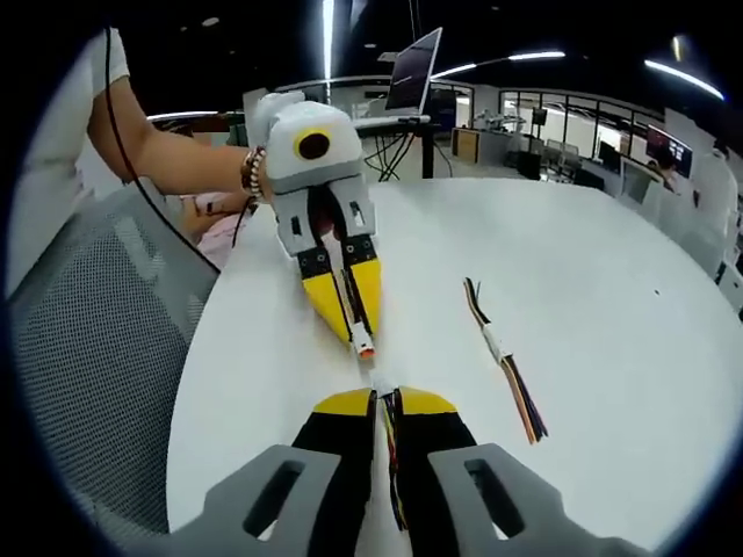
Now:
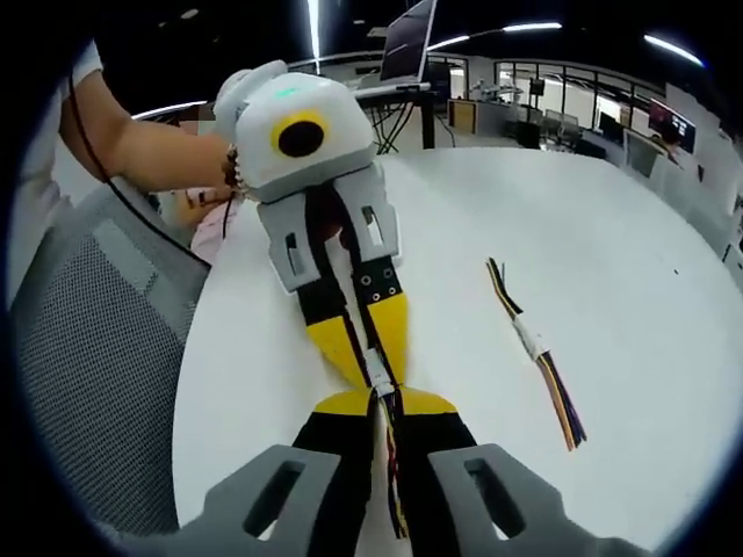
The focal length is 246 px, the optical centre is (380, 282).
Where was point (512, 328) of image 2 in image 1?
[481, 336]
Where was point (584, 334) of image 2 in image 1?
[551, 344]
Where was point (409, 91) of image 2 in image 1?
[409, 123]
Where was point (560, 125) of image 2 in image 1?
[560, 155]
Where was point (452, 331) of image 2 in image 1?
[426, 335]
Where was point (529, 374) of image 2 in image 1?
[494, 374]
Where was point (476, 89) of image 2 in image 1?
[480, 118]
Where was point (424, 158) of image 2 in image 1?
[419, 186]
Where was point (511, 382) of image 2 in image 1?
[476, 380]
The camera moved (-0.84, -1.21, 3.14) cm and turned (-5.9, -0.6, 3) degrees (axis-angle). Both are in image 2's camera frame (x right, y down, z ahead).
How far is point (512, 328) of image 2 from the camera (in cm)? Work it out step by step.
Same point in image 1: (481, 336)
Lens distortion: too large to triangulate
Depth by eye ≈ 15.0 cm
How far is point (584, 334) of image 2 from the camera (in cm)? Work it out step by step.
Same point in image 1: (551, 344)
Lens distortion: too large to triangulate
Depth by eye ≈ 13.4 cm
